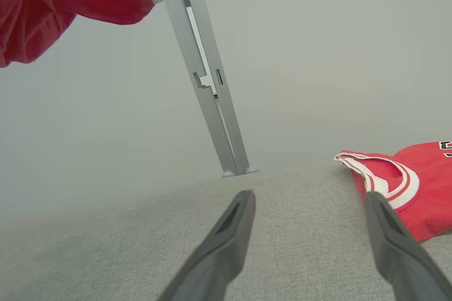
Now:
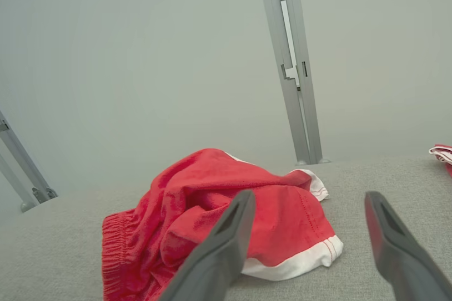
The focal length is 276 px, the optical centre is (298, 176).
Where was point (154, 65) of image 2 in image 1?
[48, 76]
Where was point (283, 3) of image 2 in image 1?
[189, 9]
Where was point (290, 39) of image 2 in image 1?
[200, 45]
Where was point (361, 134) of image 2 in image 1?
[285, 141]
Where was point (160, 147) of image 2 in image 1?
[66, 167]
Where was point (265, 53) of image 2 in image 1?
[175, 61]
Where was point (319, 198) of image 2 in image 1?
hidden
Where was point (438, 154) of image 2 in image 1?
[342, 161]
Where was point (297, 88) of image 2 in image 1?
[214, 96]
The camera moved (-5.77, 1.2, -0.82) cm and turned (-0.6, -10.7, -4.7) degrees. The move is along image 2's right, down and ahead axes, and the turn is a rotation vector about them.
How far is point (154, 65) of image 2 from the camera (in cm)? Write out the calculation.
Same point in image 1: (48, 76)
Lens distortion: too large to triangulate
Depth by eye ≈ 71.0 cm
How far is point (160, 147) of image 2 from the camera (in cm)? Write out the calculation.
Same point in image 1: (66, 167)
Lens distortion: too large to triangulate
Depth by eye ≈ 83.1 cm
